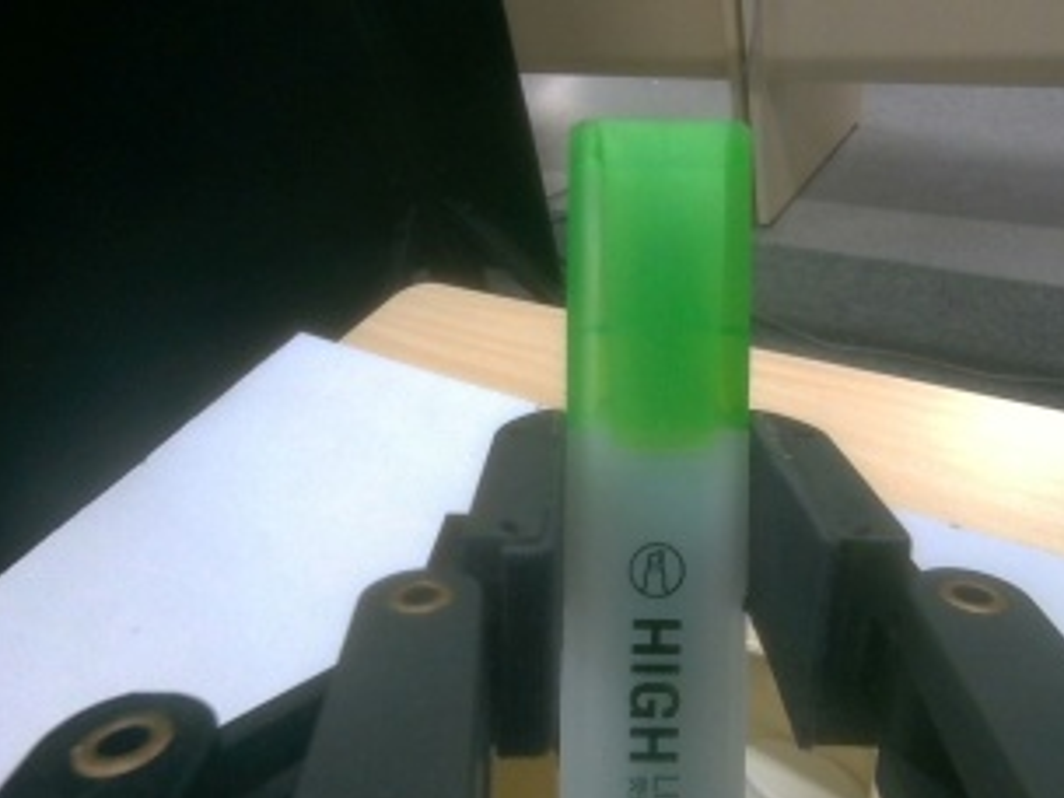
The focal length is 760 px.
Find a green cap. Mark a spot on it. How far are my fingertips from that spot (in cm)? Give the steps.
Where the fingertips would meet: at (647, 464), depth ≈ 11.2 cm
Green cap: at (663, 173), depth ≈ 8.2 cm
Forward = object depth − fingertip depth = 8.2 − 11.2 = -3.0 cm
Right of the fingertips ≈ -0.1 cm
Down from the fingertips ≈ -3.3 cm
Straight-line distance = √(forward² + right² + down²) = √((-3.0)² + (-0.1)² + (-3.3)²) = 4.5 cm
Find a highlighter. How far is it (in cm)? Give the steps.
Position in the image: (652, 726)
Opposite edges: (567, 478), (746, 481)
Size in the image = √((746 − 567)² + (481 − 478)²) = 179 px
True size ≈ 2.0 cm
Depth = focal length × true size ÷ size in the image = 760 × 2.0 ÷ 179 = 8.5 cm
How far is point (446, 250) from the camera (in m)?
1.388
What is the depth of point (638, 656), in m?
0.082
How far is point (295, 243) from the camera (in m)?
1.024
